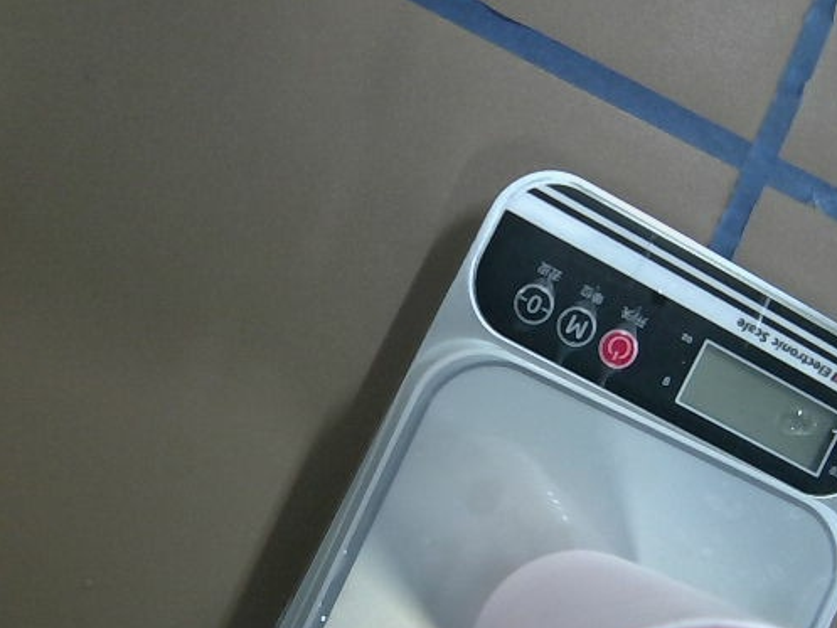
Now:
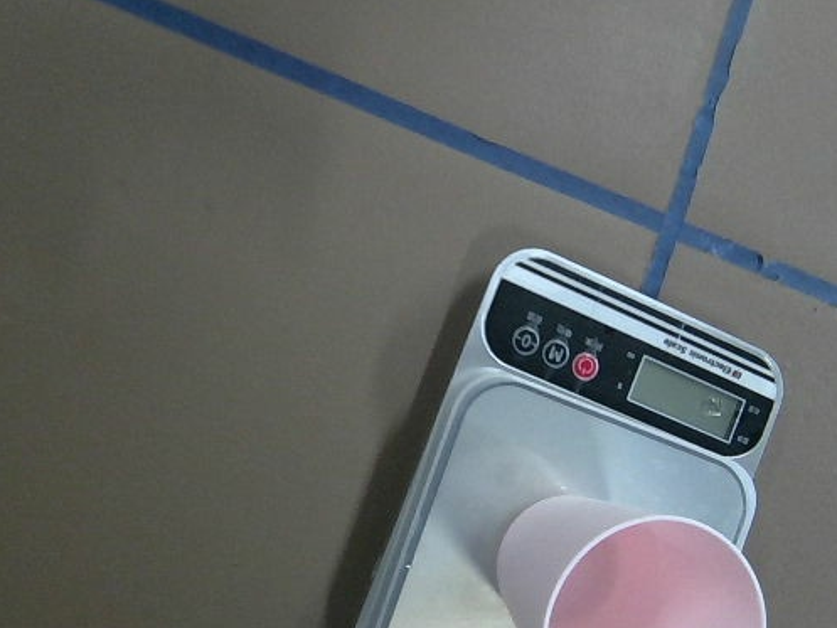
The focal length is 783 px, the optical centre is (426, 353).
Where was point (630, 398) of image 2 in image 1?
[680, 399]
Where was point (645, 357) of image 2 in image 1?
[708, 343]
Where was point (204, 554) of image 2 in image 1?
[47, 569]
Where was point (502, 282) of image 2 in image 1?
[506, 214]
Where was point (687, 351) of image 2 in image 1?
[770, 338]
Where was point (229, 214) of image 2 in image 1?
[119, 85]
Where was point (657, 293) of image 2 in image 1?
[732, 253]
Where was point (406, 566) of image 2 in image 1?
[322, 619]
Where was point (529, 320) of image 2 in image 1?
[542, 275]
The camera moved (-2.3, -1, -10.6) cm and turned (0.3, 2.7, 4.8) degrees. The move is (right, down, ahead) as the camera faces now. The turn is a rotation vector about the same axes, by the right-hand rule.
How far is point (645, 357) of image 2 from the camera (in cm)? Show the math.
Match in image 1: (708, 343)
Lens distortion: small
Without the rotation = (708, 343) rotated by (-0.3, -2.7, -4.8) degrees = (665, 326)
Disparity in y = 326 − 357 = -31 px
Pixels from centre = 326 − 353 = -27 px
Depth = (focal length × move down − pixels from centre × move ahead) ÷ disparity = (783 × (-1) − (-27) × (-10.6)) ÷ (-31) = (-783 − 286.2) ÷ (-31) = -1069.2 ÷ (-31) = 34.5 cm
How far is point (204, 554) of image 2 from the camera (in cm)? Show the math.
Match in image 1: (47, 569)
Lens distortion: small
Without the rotation = (47, 569) rotated by (-0.3, -2.7, -4.8) degrees = (20, 612)
Disparity in x = 20 − 204 = -184 px
Pixels from centre = 20 − 426 = -406 px
Depth = (focal length × move right − pixels from centre × move ahead) ÷ disparity = (783 × (-2.3) − (-406) × (-10.6)) ÷ (-184) = (-1800.9 − 4303.6) ÷ (-184) = -6104.5 ÷ (-184) = 33.2 cm
